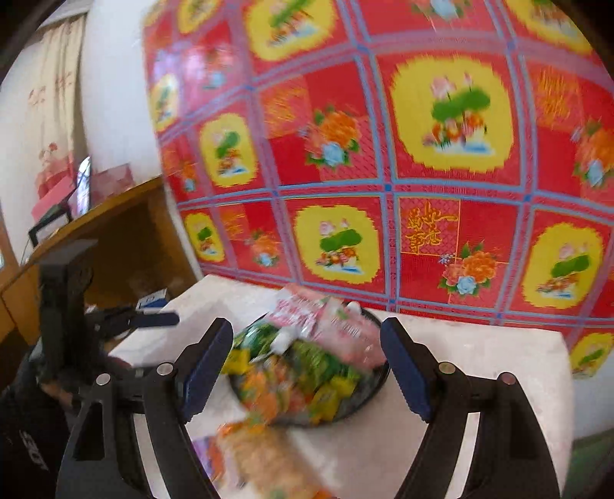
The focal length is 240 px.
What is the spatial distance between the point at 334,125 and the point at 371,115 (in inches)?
1.62

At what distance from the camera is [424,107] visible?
15.9cm

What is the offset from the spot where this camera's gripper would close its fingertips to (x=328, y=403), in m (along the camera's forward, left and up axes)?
(0.038, -0.016, -0.085)

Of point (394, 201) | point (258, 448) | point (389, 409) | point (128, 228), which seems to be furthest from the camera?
point (128, 228)

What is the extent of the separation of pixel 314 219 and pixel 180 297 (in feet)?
1.016

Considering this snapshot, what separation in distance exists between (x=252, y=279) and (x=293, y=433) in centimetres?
29.6

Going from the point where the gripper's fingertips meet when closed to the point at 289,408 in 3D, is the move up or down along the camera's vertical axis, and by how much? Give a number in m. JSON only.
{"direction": "down", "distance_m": 0.086}

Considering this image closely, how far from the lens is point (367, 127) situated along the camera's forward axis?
0.197 metres

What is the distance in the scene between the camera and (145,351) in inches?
11.06

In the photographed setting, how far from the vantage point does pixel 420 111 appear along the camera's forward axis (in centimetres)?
16.3

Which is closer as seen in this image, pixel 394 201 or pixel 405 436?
pixel 405 436

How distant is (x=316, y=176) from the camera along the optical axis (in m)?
0.255

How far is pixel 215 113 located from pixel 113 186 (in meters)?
0.472

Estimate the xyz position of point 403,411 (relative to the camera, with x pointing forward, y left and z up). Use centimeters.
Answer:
(16.3, -8.4, -13.5)

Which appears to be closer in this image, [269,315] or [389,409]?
[389,409]

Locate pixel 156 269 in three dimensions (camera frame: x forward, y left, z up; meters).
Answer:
(0.618, 0.465, -0.038)

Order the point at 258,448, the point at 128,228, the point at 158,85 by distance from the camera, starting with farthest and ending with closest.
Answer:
the point at 128,228, the point at 158,85, the point at 258,448

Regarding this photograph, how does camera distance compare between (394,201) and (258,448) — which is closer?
(258,448)

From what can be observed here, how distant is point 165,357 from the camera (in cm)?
26.9

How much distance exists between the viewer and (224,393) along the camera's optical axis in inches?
8.39

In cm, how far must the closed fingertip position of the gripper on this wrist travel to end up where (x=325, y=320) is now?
6.6

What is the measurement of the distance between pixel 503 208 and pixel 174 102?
490 mm

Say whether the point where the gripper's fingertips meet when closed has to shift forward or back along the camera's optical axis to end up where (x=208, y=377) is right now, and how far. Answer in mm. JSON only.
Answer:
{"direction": "back", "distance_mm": 52}

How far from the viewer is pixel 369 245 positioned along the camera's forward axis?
10.47 inches

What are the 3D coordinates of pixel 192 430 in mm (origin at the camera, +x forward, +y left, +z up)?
(170, 118, -177)

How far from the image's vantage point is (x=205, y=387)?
2.91 inches

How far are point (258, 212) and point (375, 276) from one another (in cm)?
18.5
